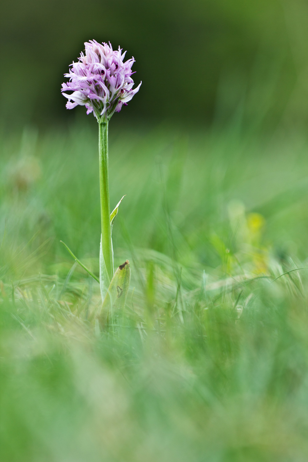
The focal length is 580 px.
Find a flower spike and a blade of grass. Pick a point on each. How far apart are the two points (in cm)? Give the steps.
Flower spike: at (99, 81), depth ≈ 30.9 cm
Blade of grass: at (80, 263), depth ≈ 31.5 cm
Gap in the image plane ≈ 9.7 cm
Depth gap = 31.5 − 30.9 = 0.6 cm
Distance = √(gap in the image plane² + depth gap²) = √(9.7² + 0.6²) = 9.7 cm
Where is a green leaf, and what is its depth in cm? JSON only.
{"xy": [103, 274], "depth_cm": 32.1}
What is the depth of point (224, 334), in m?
0.270
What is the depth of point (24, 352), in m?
0.267
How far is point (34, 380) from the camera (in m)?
0.246
